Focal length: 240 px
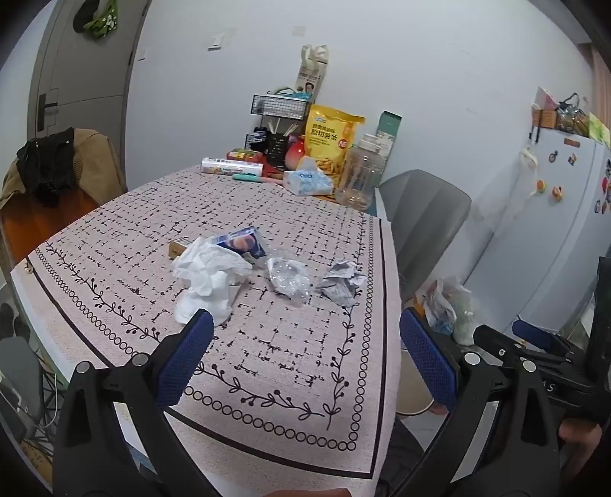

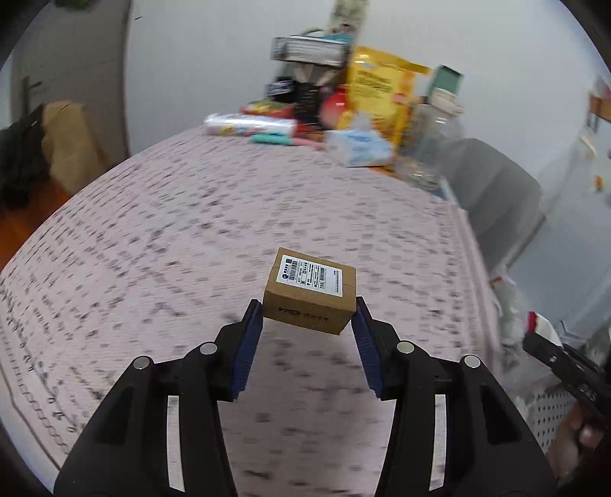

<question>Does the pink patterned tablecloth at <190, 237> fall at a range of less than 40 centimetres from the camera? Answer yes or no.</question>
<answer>yes</answer>
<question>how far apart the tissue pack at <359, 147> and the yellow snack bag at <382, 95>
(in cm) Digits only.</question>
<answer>24.0</answer>
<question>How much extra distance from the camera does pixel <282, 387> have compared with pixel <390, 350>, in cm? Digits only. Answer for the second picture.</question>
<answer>7.4</answer>
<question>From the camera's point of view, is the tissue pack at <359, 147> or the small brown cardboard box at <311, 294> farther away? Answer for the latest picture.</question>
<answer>tissue pack</answer>
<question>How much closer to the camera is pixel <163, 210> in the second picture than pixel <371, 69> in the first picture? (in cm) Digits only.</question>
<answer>57.2</answer>
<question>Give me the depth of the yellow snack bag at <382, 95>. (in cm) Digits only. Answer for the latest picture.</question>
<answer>51.0</answer>
